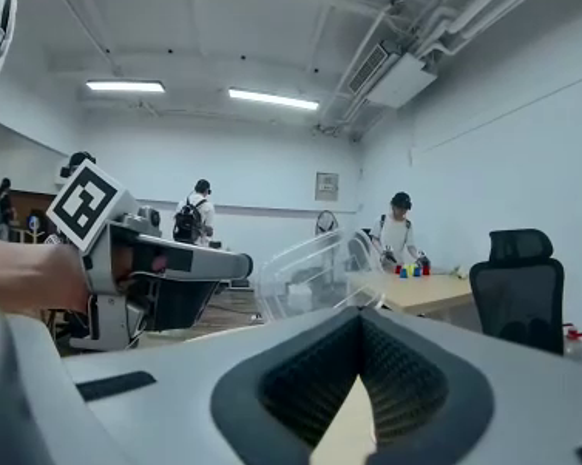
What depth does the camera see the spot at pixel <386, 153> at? Roughly 339 cm from the viewpoint.
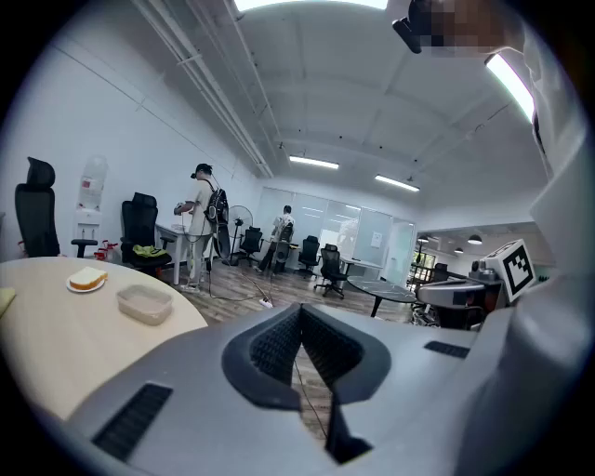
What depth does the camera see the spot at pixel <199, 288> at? Roughly 164 cm from the viewpoint.
